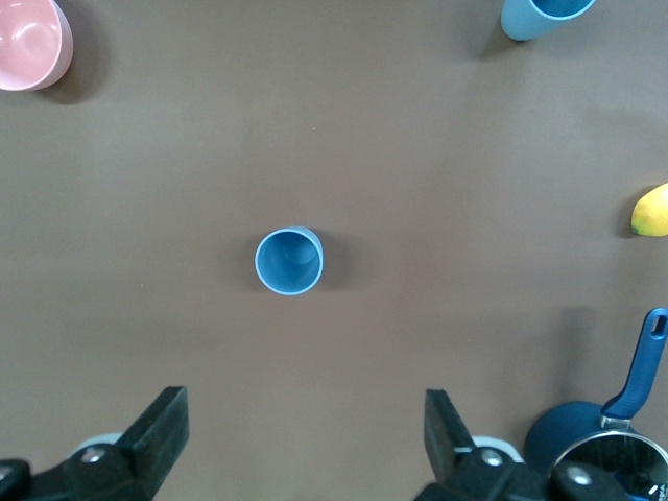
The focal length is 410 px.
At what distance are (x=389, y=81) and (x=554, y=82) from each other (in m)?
0.214

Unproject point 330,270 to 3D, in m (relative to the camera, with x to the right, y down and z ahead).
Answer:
(-0.009, 0.027, 0.577)

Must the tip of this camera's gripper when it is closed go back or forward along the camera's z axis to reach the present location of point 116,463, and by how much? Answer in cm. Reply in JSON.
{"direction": "back", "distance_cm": 6.0}

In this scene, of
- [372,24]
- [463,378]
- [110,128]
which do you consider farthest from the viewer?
[463,378]

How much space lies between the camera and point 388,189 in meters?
0.553

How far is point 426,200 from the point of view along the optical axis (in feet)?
1.818

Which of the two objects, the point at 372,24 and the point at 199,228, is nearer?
the point at 372,24

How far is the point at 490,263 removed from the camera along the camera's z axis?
22.33 inches

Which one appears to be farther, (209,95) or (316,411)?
(316,411)

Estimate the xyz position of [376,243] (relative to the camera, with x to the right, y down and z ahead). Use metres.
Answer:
(0.055, -0.012, 0.568)

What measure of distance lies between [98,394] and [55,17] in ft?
1.724

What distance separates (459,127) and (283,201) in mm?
257

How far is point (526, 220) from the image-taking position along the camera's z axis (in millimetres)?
554

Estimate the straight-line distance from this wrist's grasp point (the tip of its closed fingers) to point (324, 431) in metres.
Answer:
0.510

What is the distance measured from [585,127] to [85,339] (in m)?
0.775

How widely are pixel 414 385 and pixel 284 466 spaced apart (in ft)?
0.808

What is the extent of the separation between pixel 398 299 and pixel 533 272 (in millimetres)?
194

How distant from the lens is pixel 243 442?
2.074 feet

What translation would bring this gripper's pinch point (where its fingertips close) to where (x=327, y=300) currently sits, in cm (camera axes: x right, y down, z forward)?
(-0.3, 1.0, 42.2)

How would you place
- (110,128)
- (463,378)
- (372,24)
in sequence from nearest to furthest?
(372,24)
(110,128)
(463,378)

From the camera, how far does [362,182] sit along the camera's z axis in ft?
1.813

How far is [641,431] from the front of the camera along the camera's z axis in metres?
0.600

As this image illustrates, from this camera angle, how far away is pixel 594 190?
0.544 m

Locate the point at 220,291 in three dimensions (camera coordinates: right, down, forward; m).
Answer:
(-0.169, 0.058, 0.588)

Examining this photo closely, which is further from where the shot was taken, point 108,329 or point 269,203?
point 108,329

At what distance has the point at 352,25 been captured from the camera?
517mm

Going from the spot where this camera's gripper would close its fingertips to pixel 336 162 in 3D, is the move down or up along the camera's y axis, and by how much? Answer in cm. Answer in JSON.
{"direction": "up", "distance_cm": 18.2}
